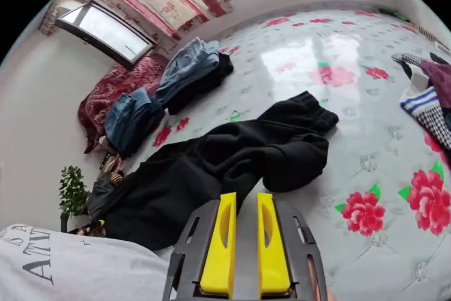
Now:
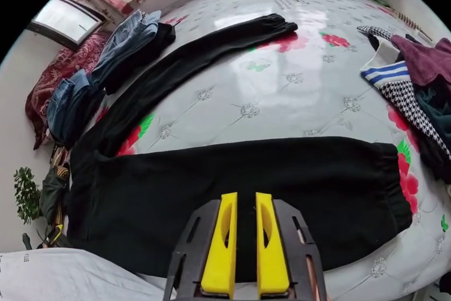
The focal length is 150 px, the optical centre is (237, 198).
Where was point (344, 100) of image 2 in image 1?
[390, 130]
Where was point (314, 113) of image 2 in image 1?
[368, 142]
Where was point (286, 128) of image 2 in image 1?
[348, 155]
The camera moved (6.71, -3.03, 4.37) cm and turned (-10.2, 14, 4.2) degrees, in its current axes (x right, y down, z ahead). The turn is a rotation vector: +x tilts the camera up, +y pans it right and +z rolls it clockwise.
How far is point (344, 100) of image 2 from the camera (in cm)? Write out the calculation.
In image 1: (390, 130)
Lens distortion: too large to triangulate
Depth by eye ~ 20.6 cm
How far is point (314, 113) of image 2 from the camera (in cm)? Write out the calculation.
In image 1: (368, 142)
Lens distortion: too large to triangulate
Depth by eye ~ 22.1 cm
